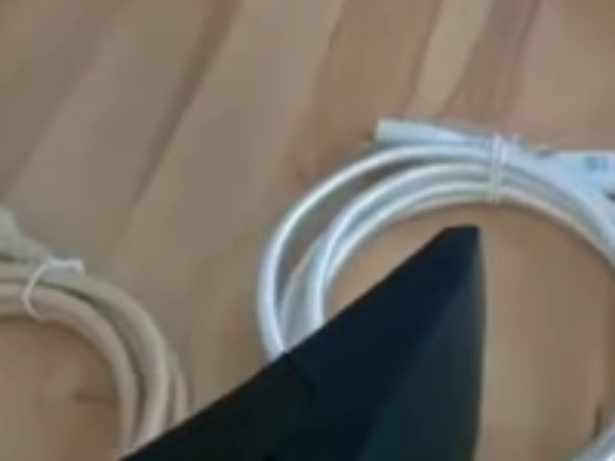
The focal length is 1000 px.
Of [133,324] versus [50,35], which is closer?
[133,324]

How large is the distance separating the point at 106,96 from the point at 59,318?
0.104 m

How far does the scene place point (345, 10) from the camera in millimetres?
448

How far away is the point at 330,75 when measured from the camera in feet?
1.394

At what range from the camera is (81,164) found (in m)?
0.407

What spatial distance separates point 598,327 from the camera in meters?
0.339

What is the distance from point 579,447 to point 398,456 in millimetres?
262

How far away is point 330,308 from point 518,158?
0.088 m

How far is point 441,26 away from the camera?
43.8 cm

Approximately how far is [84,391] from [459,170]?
144 millimetres

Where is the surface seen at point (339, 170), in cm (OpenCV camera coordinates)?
(1.3, -2.2, 37.1)

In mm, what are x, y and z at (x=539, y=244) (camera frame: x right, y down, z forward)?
(85, 6, 363)

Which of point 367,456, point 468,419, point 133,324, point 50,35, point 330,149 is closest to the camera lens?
point 367,456

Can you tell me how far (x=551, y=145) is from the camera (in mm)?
388

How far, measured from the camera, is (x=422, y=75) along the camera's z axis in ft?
1.379

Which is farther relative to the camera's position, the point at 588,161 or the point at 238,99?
the point at 238,99

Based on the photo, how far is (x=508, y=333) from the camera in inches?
13.48

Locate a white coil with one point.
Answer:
[484,302]
